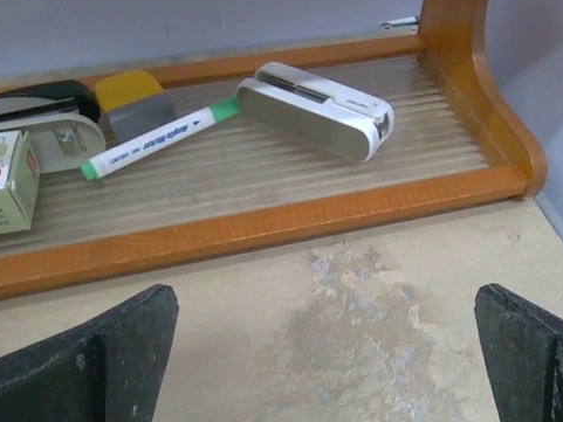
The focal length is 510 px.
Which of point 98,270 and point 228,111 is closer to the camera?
point 98,270

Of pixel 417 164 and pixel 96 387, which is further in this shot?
pixel 417 164

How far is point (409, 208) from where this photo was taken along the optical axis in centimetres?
29.7

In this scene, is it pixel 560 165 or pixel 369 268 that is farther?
pixel 560 165

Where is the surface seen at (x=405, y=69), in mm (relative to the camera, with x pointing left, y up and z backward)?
(-103, 117, -417)

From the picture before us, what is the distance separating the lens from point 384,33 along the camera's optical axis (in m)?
0.481

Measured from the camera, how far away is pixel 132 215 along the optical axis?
0.329 metres

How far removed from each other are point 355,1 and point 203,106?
20.0cm

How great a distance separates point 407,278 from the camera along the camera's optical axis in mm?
289

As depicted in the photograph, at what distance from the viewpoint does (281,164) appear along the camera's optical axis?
35.4cm

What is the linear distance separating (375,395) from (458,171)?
0.171 metres

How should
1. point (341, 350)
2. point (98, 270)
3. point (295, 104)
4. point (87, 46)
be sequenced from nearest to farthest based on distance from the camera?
point (341, 350), point (98, 270), point (295, 104), point (87, 46)

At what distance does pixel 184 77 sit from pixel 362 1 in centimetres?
19.3

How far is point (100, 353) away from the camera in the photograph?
0.340 ft

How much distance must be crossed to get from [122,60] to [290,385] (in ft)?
1.130

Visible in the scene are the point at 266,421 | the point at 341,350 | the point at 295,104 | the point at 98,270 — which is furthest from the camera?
the point at 295,104

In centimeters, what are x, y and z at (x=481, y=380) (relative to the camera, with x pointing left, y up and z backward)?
(-10.2, -8.7, -24.5)

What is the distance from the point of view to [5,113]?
0.340 m

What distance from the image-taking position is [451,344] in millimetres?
260

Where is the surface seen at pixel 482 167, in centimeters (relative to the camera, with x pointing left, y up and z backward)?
(-14.0, 3.0, -34.2)

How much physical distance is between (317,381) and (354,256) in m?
0.082

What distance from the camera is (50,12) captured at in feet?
1.456

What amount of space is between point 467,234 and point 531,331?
0.709 feet
